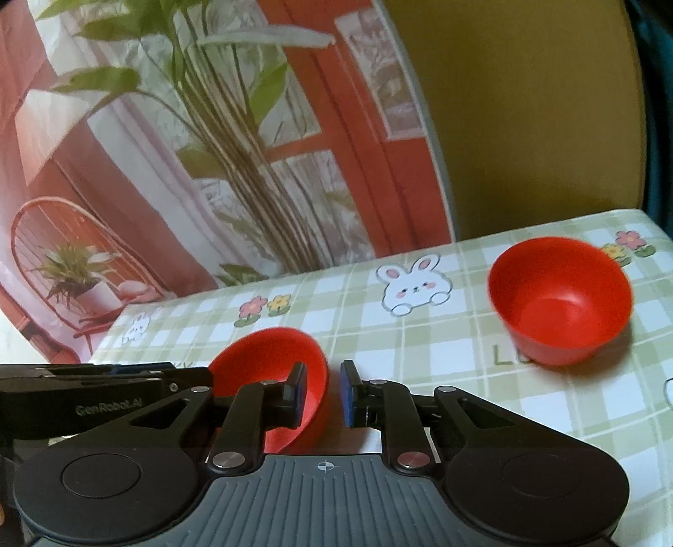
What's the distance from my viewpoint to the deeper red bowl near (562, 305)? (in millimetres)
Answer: 206 millimeters
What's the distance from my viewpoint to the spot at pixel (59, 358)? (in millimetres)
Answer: 774 millimeters
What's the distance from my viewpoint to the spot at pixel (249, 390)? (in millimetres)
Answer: 88 millimeters
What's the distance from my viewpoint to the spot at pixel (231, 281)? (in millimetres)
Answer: 528 millimeters
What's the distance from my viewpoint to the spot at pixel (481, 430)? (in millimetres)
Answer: 62 millimeters
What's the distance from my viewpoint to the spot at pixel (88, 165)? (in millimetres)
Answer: 360 millimeters
